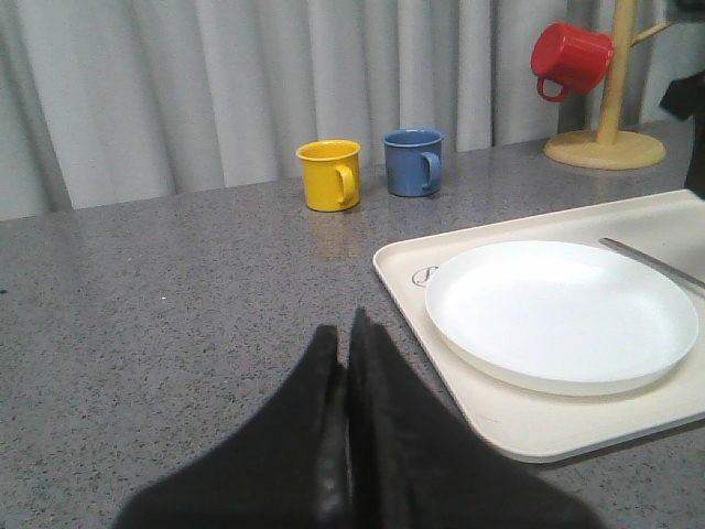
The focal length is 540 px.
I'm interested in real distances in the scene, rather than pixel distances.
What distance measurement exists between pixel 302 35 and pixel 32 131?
0.363 metres

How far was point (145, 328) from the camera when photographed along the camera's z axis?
1.462ft

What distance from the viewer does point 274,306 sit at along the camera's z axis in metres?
0.460

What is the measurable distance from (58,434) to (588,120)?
819mm

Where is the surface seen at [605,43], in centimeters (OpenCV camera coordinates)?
(30.3, -23.6, 65.5)

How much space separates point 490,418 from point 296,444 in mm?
280

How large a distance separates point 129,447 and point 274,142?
49.8cm

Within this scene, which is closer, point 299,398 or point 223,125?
point 299,398

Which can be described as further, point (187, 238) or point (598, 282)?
point (187, 238)

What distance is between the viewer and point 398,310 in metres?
0.440

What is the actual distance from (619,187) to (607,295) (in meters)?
0.262

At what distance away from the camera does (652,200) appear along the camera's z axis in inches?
22.58

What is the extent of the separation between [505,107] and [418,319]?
50.6 centimetres

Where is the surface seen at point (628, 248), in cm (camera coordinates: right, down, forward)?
(25.1, 0.8, 49.8)

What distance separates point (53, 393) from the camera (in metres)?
0.380

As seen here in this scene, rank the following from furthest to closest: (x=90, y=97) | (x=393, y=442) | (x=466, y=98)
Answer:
1. (x=466, y=98)
2. (x=90, y=97)
3. (x=393, y=442)

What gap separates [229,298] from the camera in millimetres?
479

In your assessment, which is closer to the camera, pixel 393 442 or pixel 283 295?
pixel 393 442

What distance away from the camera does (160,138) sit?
712mm

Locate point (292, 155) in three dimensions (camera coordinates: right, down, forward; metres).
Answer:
(-0.087, -0.120, 0.771)

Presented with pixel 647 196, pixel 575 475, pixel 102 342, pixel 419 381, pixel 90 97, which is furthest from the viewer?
pixel 90 97

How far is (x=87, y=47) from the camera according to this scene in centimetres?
64.4

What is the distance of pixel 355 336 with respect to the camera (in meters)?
0.123
